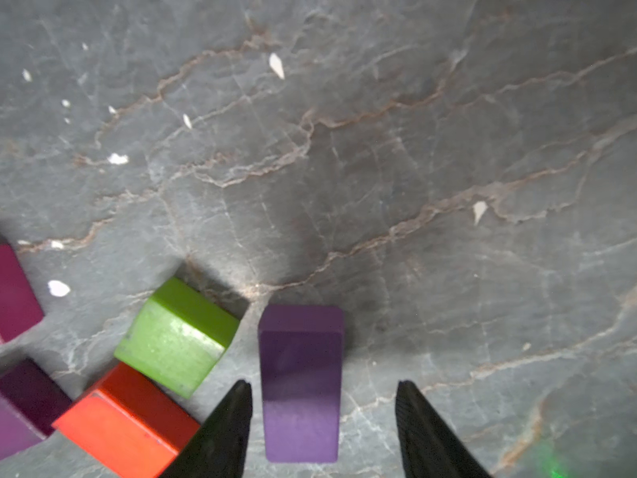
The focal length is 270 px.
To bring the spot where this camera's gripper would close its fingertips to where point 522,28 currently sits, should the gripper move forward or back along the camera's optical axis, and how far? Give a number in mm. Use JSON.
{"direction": "back", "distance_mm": 20}

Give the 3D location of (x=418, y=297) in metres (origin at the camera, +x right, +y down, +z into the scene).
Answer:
(0.038, 0.021, 0.102)

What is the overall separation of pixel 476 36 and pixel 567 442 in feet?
0.550

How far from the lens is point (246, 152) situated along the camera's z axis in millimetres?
88

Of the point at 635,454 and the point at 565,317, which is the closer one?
the point at 565,317

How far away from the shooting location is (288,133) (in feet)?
0.281

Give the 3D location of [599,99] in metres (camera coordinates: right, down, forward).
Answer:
(0.087, -0.040, 0.080)

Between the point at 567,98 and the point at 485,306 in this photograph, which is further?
the point at 485,306

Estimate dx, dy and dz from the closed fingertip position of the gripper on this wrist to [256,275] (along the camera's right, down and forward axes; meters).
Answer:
(-0.027, -0.038, 0.006)

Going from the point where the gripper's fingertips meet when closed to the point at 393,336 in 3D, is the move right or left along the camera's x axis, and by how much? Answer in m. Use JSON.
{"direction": "right", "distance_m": 0.026}

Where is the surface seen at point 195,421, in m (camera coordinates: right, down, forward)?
(-0.056, 0.078, 0.125)

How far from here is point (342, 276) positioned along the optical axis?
10.0 centimetres

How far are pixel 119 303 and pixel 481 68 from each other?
147mm

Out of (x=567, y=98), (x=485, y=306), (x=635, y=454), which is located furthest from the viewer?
(x=635, y=454)

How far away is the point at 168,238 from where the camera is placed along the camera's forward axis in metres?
0.097

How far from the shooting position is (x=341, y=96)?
0.082 meters

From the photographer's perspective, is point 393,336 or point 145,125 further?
point 393,336

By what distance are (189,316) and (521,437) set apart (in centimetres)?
15.5

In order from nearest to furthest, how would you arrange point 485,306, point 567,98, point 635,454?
point 567,98 → point 485,306 → point 635,454

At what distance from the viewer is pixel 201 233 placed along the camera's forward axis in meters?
0.096

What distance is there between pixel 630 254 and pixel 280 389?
134 millimetres

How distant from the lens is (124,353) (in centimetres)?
9.5

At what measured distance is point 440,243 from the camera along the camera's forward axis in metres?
0.095

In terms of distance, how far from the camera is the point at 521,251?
9.5 centimetres

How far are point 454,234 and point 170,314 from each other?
10.0 cm

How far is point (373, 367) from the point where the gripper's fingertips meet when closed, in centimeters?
2.6

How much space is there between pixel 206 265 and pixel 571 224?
0.132 meters
